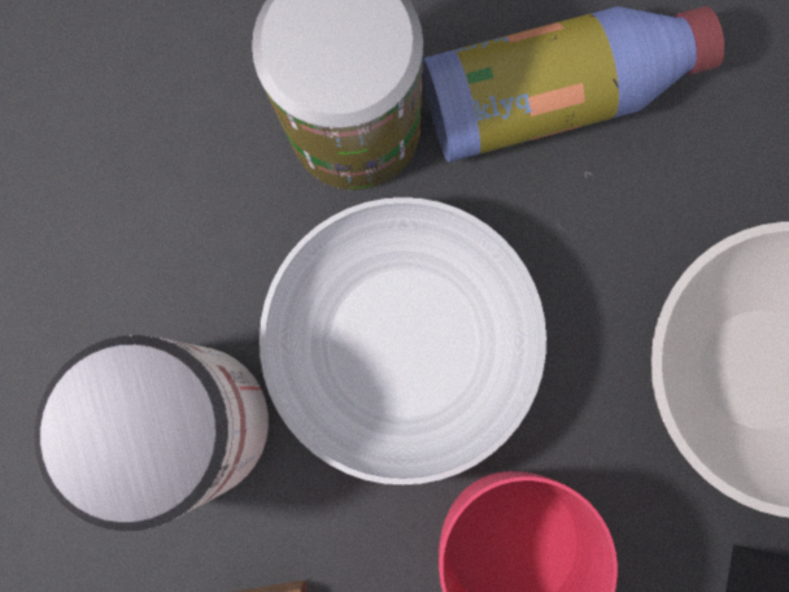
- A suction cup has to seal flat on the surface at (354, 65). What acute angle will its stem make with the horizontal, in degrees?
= 90
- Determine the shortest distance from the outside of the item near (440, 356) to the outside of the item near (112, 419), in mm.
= 8
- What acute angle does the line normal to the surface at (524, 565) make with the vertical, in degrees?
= 0
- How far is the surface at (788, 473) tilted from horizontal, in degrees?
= 51
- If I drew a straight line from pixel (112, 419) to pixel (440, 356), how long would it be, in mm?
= 168
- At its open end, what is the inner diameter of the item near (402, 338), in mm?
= 124
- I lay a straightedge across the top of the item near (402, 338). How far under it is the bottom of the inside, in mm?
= 40
